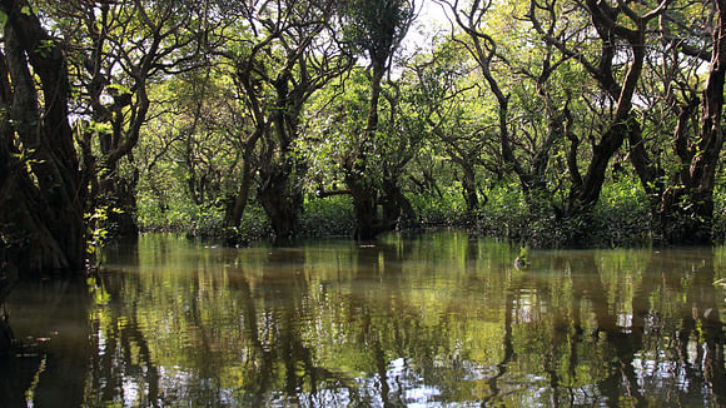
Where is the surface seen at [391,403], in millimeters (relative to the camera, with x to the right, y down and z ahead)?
(175, 1207, 3765)

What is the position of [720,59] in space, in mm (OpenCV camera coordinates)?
(7274, -2940, 12071)

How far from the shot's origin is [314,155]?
1659 centimetres

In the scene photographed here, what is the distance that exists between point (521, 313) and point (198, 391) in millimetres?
3447

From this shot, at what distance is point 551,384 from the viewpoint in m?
3.95

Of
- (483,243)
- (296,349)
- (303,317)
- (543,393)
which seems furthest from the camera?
(483,243)

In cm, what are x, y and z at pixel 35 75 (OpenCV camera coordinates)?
(-559, -220, 1091)

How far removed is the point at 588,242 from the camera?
14.6m

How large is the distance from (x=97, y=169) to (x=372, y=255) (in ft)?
19.6

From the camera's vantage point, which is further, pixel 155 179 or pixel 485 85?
pixel 155 179

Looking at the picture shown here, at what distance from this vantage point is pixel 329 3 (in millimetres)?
14654

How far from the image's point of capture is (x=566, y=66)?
57.1 feet

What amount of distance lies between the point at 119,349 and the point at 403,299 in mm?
3266

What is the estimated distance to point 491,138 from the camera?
70.6 ft

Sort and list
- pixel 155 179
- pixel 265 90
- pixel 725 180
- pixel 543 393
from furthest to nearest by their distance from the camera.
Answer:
pixel 155 179 → pixel 265 90 → pixel 725 180 → pixel 543 393

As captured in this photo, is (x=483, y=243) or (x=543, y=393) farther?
(x=483, y=243)

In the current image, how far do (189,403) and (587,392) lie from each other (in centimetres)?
245

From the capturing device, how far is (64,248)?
35.2 feet

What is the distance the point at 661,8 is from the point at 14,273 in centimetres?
1119

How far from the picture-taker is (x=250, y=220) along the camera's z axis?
2167 centimetres

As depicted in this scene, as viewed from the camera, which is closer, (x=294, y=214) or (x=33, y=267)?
(x=33, y=267)

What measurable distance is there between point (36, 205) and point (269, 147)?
9.15 m

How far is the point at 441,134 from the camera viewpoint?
19.9 metres
